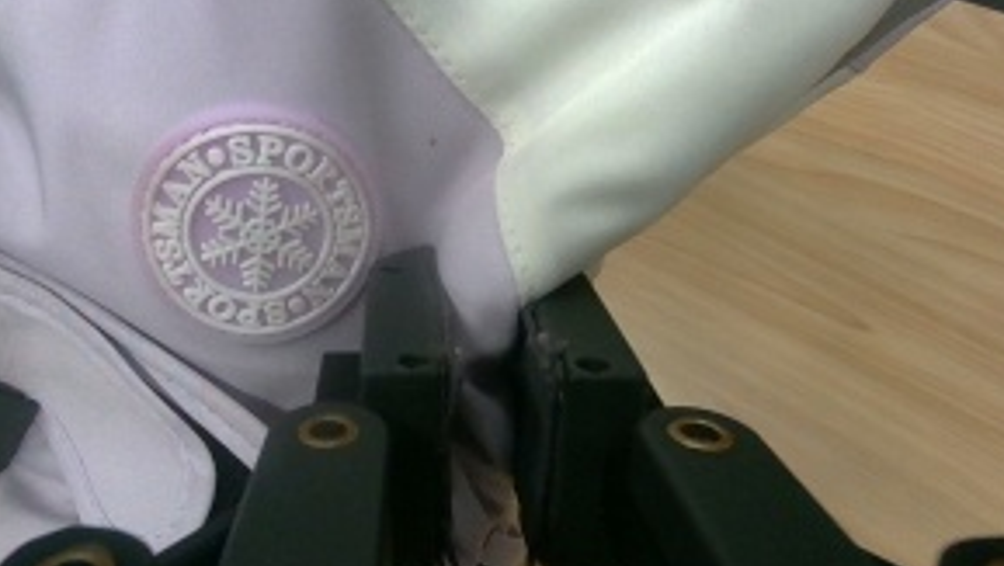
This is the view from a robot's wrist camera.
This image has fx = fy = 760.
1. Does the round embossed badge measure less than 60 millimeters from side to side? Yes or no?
yes
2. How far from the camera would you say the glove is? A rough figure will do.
about 81 millimeters
